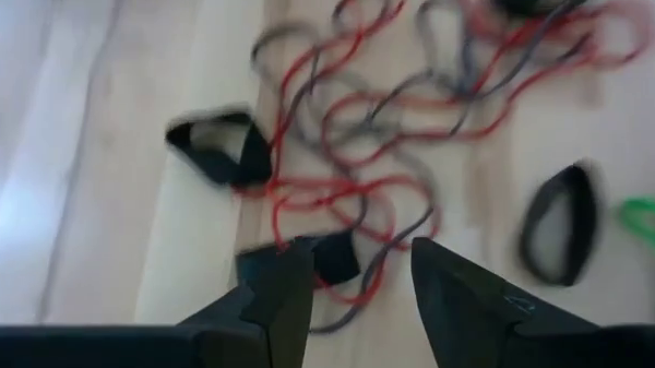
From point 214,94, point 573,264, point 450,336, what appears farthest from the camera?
point 214,94

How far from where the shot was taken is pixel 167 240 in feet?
0.570

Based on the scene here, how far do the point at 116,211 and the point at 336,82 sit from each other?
0.132 m

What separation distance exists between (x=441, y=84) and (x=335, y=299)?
0.120 m

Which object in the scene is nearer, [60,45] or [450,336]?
[450,336]

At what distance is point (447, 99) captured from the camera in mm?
180

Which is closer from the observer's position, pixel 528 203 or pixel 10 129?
pixel 528 203

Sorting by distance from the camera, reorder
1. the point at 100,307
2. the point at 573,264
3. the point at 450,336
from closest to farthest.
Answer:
the point at 450,336 < the point at 573,264 < the point at 100,307

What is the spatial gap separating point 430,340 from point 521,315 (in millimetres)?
35

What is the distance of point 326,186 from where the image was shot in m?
0.174

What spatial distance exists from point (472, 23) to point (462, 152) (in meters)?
0.075

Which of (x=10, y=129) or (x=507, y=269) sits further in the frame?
(x=10, y=129)

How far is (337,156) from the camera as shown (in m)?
0.177

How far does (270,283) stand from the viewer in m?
0.074

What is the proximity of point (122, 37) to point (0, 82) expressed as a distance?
0.247 feet

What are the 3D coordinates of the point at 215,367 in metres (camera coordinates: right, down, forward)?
(-0.012, 0.020, 0.038)

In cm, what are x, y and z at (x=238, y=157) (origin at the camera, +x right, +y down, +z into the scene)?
(-4.4, -1.3, 17.6)

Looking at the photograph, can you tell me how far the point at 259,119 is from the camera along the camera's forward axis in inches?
7.35

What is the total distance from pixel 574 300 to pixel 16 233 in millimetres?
271

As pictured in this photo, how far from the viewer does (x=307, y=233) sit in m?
0.169

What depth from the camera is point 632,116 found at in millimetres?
170

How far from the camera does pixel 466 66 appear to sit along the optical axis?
0.606ft

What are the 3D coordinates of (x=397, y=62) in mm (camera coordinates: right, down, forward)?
(37, -64, 188)
